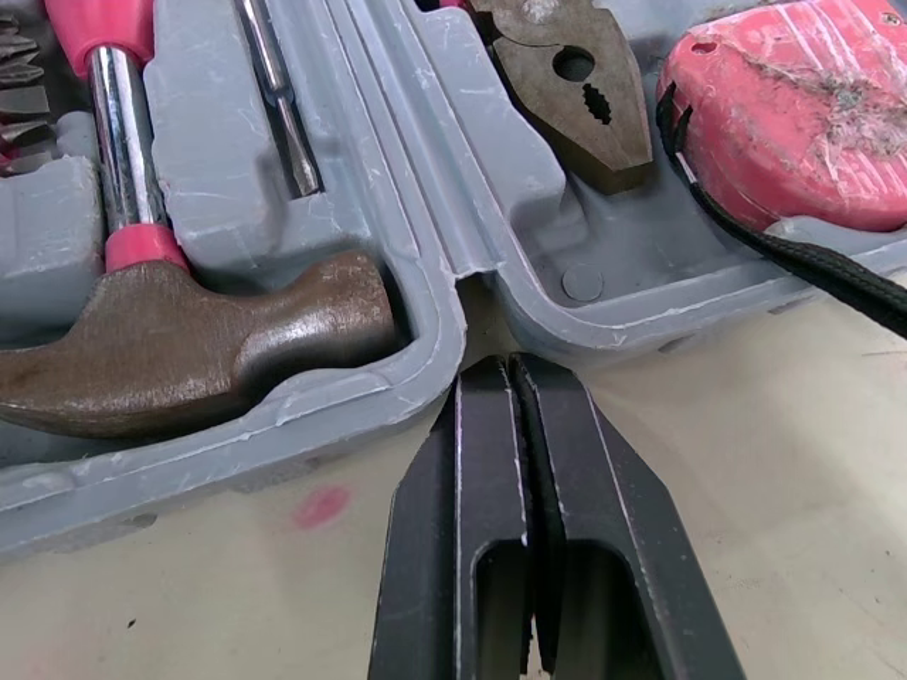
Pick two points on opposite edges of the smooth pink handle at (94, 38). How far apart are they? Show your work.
Actual size ≈ 1.7 cm
Endpoints: (58, 38), (152, 38)
Apparent size = 152 - 58 = 94 px
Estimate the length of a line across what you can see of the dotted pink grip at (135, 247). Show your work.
Actual size ≈ 1.2 cm
Endpoints: (107, 249), (179, 246)
Apparent size = √((179 - 107)² + (249 - 246)²) = 72 px
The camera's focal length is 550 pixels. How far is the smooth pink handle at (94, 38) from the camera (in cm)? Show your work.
Distance = focal length × actual size / apparent size = 550 × 1.7 / 94 = 9.9 cm
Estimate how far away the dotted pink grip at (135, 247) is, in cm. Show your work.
Distance = focal length × actual size / apparent size = 550 × 1.2 / 72 = 9.2 cm
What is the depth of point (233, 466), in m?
0.071
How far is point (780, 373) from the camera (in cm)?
10.9
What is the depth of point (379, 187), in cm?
9.5
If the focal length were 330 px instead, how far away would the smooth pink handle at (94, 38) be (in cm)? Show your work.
Distance = focal length × actual size / apparent size = 330 × 1.7 / 94 = 6.0 cm
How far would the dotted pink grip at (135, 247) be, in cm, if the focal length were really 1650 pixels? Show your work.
Distance = focal length × actual size / apparent size = 1650 × 1.2 / 72 = 27.5 cm
